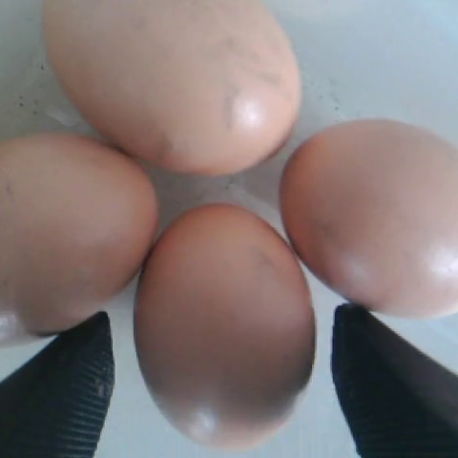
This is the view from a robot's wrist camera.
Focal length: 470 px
Input: Sideways distance, fingertips to the egg at [395, 219]?
Options: 3.7 cm right | 3.7 cm left
Output: 3.7 cm right
